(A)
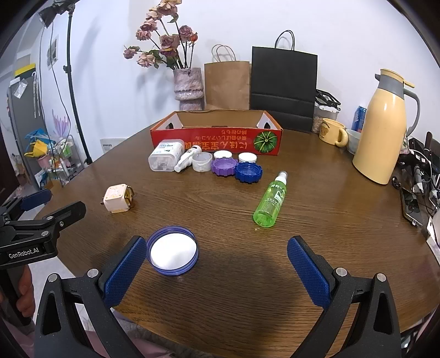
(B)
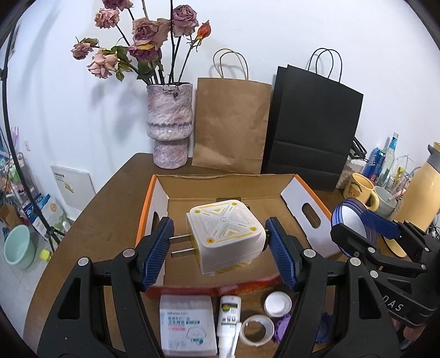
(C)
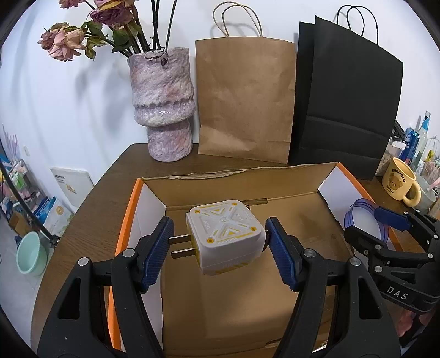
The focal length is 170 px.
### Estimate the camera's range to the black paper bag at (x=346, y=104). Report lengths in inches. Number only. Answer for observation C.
9.2

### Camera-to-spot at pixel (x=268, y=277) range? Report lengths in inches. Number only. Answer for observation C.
6.8

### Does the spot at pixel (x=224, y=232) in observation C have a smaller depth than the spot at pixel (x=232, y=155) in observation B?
Yes

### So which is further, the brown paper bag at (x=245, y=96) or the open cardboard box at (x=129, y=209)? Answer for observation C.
brown paper bag

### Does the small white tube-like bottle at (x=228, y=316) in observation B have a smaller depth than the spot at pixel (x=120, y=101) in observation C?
Yes

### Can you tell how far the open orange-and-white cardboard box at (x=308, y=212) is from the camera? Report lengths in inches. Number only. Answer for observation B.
12.6

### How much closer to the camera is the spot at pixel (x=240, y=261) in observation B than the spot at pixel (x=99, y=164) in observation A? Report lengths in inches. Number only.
12.1

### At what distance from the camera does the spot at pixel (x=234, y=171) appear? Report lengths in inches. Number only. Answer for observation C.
9.1

